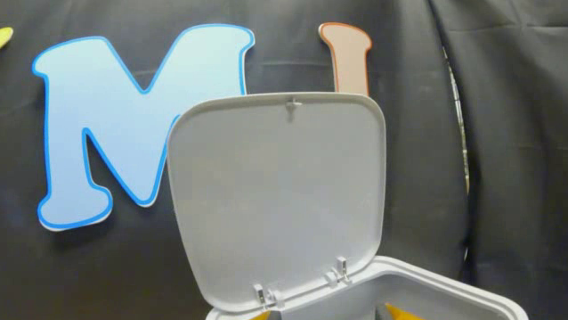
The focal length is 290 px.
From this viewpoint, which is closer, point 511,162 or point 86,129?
point 86,129

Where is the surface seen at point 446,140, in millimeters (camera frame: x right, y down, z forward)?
(408, -66, 638)

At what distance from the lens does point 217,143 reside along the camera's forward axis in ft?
0.69

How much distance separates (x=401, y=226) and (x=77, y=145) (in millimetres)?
717

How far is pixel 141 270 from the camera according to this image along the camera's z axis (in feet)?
1.24

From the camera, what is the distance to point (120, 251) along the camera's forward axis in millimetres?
367

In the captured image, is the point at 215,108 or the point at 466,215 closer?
the point at 215,108

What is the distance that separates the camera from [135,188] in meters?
0.38

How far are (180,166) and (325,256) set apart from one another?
6.40 inches

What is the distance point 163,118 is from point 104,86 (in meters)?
0.12

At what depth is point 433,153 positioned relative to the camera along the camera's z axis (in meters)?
0.65

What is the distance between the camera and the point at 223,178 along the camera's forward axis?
216mm

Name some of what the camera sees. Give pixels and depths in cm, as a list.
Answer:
- smooth grey plastic bin (463, 303): 17.0 cm

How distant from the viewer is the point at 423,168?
649 millimetres

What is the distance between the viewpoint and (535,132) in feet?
1.55

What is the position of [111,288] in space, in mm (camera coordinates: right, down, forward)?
(-286, 219, 352)

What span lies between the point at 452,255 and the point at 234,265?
662 mm

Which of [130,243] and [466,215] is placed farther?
[466,215]
